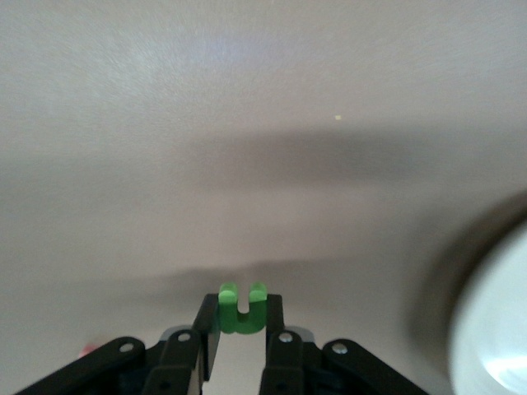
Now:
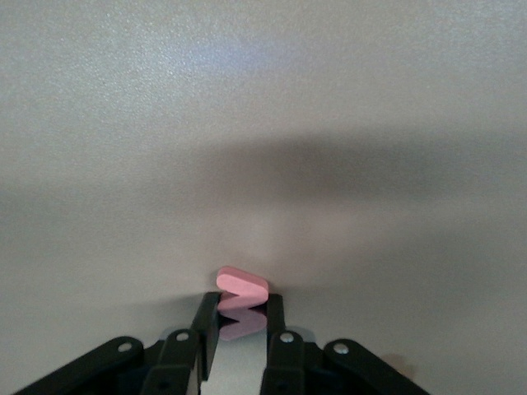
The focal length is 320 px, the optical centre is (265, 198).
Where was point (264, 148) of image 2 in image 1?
[108, 264]
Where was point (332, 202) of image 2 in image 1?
[161, 301]
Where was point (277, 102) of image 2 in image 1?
[116, 234]
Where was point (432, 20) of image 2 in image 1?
[222, 187]
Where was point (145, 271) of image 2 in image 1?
[23, 344]
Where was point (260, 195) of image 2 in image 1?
[108, 295]
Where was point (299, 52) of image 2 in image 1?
[128, 202]
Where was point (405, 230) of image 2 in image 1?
hidden
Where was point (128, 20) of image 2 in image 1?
[1, 173]
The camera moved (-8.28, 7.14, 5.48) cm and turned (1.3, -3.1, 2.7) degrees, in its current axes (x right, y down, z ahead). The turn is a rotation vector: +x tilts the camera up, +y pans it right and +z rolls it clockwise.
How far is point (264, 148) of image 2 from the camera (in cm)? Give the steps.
Match in image 1: (108, 264)
Lens distortion: small
Corrected for the turn = (108, 264) rotated by (-1.3, 3.1, -2.7) degrees = (132, 277)
Shift in x = 132 - 264 = -132 px
Pixels from centre = 132 - 265 = -133 px
Depth = (focal length × move right - pixels from centre × move ahead) / shift = (320 × (-8.28) - (-133) × 5.48) / (-132) = (-2649.6 - (-728.84)) / (-132) = -1920.76 / (-132) = 14.6 cm
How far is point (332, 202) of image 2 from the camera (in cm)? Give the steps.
Match in image 1: (161, 301)
Lens distortion: small
Corrected for the turn = (161, 301) rotated by (-1.3, 3.1, -2.7) degrees = (184, 312)
Shift in x = 184 - 332 = -148 px
Pixels from centre = 184 - 265 = -81 px
Depth = (focal length × move right - pixels from centre × move ahead) / shift = (320 × (-8.28) - (-81) × 5.48) / (-148) = (-2649.6 - (-443.88)) / (-148) = -2205.72 / (-148) = 14.9 cm
